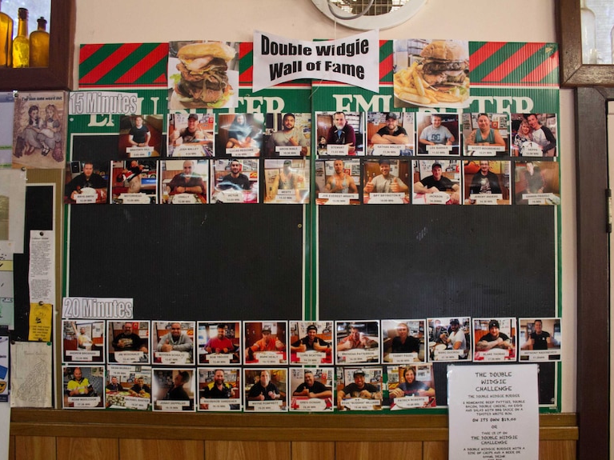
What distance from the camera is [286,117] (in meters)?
1.43

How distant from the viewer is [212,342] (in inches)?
55.7

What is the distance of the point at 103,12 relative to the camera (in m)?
1.46

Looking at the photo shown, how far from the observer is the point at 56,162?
1.44 meters

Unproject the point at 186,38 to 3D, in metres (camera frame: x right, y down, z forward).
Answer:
(-0.41, -0.66, 1.45)

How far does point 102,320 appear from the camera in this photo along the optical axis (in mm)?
1429

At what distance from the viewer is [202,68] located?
143cm

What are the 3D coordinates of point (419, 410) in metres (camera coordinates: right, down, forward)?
(0.38, 0.60, 1.41)

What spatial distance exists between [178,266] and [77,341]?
43 centimetres

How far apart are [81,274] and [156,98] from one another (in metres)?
0.65

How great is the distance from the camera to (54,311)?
4.70 feet

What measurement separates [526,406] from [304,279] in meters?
0.85

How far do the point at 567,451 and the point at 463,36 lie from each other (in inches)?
56.4

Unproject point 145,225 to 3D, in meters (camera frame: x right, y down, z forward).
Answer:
(-0.55, -0.02, 1.43)

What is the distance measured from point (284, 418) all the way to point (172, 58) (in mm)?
1268

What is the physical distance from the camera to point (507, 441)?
1.40 meters

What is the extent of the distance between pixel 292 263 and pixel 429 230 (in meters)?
0.47

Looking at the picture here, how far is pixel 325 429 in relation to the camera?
4.58 ft
